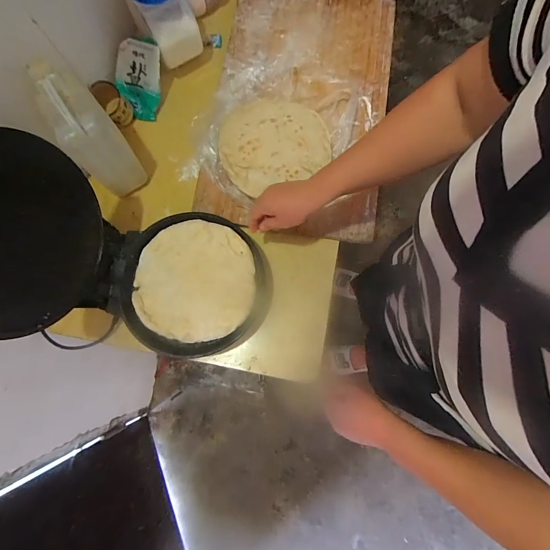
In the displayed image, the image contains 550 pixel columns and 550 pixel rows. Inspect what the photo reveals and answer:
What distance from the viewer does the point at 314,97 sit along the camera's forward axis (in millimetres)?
766

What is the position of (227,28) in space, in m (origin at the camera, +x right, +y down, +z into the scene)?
(-0.137, -0.705, 0.886)

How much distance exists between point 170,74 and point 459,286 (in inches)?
34.09

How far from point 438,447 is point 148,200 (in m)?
0.701

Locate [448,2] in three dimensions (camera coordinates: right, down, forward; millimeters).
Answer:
(1106, -1733, 1975)

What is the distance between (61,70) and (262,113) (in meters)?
0.365

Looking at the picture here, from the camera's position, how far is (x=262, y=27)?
0.809m

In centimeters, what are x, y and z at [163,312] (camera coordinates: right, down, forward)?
(-21.8, 7.4, 60.6)

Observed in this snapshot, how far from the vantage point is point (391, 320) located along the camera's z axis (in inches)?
17.79

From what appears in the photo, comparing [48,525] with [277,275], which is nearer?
[277,275]

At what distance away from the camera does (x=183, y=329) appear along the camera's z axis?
1.967 ft

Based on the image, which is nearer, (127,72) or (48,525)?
(127,72)

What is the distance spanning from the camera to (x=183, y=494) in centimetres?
130.9

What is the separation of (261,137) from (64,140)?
13.91 inches

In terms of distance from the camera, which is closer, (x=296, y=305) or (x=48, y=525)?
(x=296, y=305)

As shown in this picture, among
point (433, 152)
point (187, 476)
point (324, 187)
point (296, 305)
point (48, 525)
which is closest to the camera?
point (433, 152)

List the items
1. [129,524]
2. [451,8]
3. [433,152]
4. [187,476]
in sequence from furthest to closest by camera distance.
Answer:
[451,8] → [187,476] → [129,524] → [433,152]

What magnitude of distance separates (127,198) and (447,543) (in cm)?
171.5

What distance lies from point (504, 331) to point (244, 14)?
3.191 feet

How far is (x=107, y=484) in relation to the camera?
1.211 metres

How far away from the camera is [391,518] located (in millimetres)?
1266

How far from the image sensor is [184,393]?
136.6 cm

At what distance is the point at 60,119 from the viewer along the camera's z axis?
1.671 feet
